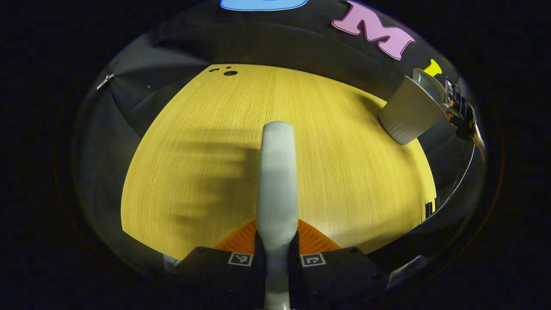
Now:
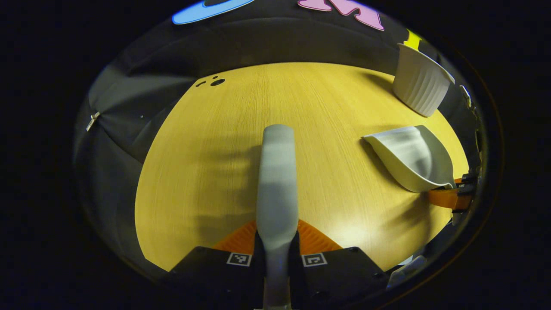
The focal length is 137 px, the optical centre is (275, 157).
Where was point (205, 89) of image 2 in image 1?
[218, 76]
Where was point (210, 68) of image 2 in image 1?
[226, 58]
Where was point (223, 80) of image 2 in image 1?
[235, 72]
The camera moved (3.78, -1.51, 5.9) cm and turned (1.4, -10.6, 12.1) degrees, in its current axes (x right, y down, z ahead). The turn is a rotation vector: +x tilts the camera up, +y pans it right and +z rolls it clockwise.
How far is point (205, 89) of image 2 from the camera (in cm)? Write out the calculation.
In image 1: (218, 76)
Lens distortion: too large to triangulate
Depth ≈ 35.7 cm
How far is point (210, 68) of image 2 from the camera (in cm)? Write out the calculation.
In image 1: (226, 58)
Lens distortion: too large to triangulate
Depth ≈ 39.4 cm
